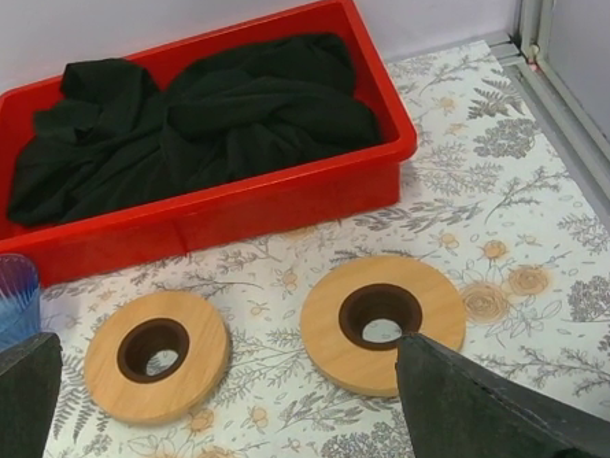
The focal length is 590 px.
Operator: Along the viewing direction, how far away is the spot at (121, 111)? Use a full sentence.
Robot: The depth of the spot at (121, 111) is 66.2 centimetres.
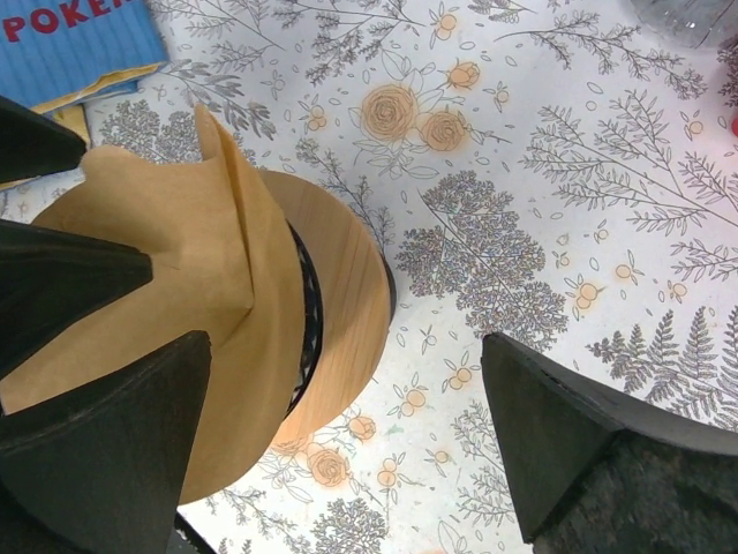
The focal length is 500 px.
Operator: Along the viewing direction, how far away is the spot at (42, 368)? Use a full sentence.
Robot: The depth of the spot at (42, 368) is 14.7 centimetres.
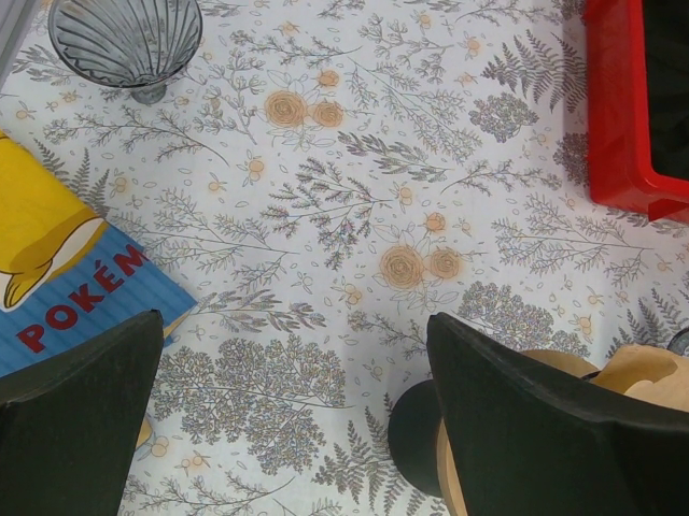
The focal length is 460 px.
Operator: Along the viewing direction, how far away is the spot at (182, 59)? Use a full sentence.
Robot: The depth of the spot at (182, 59) is 33.8 centimetres.
